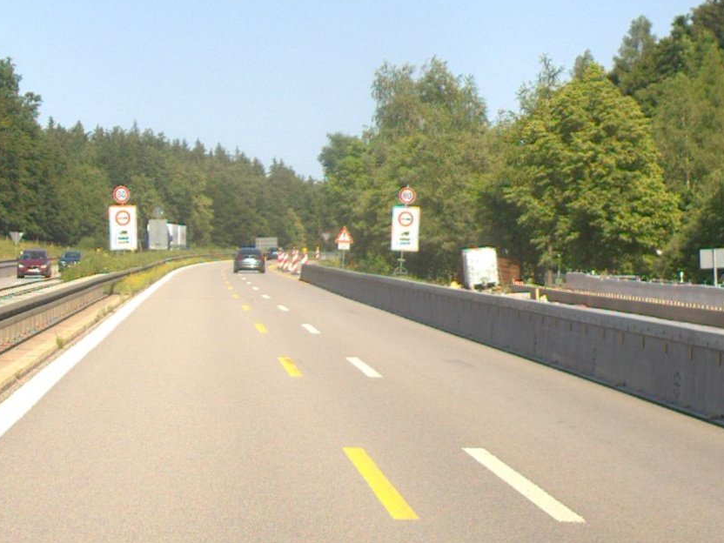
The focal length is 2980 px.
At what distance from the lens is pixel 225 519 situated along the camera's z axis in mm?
15947

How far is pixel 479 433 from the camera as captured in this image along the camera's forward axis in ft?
76.7

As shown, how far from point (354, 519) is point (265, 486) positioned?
2.10m

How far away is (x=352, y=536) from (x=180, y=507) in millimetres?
1638

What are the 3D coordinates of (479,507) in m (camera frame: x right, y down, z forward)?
(0.66, 1.33, 16.88)

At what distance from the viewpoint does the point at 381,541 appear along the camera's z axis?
48.9 feet

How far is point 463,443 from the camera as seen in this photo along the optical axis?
2215 centimetres

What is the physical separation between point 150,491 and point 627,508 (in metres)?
2.85

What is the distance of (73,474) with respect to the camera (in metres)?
18.7

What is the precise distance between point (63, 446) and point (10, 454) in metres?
0.99

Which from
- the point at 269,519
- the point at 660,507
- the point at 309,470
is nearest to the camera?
the point at 269,519

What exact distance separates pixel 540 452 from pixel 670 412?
17.0 feet

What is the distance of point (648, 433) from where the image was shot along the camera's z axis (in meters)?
23.9

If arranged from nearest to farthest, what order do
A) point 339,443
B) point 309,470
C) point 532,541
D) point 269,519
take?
point 532,541 < point 269,519 < point 309,470 < point 339,443

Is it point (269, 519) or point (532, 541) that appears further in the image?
point (269, 519)

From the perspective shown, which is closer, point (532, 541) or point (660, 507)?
point (532, 541)

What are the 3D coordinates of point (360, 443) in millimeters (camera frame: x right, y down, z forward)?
(-11, 1261, 22057)

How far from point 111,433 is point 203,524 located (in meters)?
7.10

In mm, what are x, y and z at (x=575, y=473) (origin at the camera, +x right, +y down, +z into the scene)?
(1381, 1301, 19358)

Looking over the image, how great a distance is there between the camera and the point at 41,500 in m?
17.0

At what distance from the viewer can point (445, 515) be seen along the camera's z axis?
16490mm

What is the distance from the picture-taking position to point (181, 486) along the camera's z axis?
1805cm
